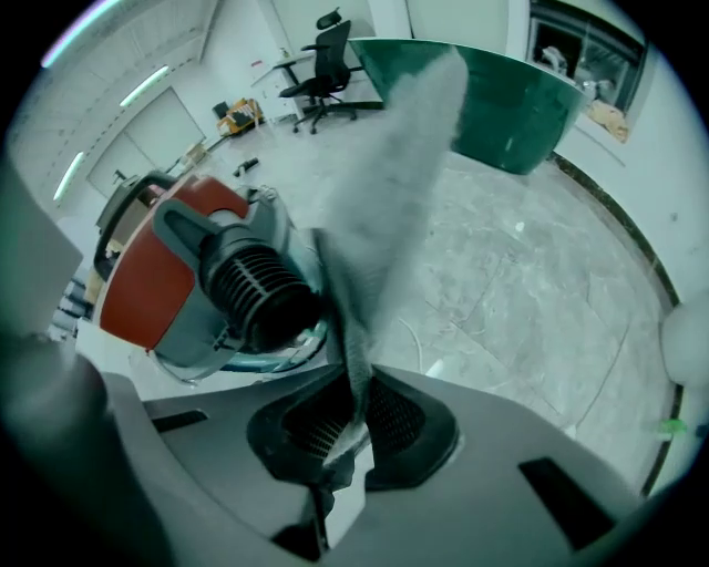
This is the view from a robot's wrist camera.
distance from camera to point (442, 195)?
Roughly 585 mm.
distance from camera to point (350, 186)?
Roughly 714 mm.
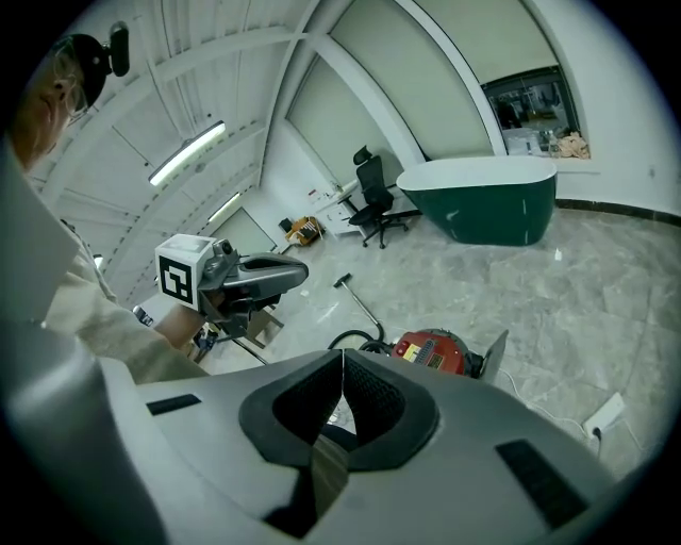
distance from camera to the vacuum at (432, 348)?
Roughly 456 mm.
distance from camera to point (225, 220)?
Roughly 4495 mm.
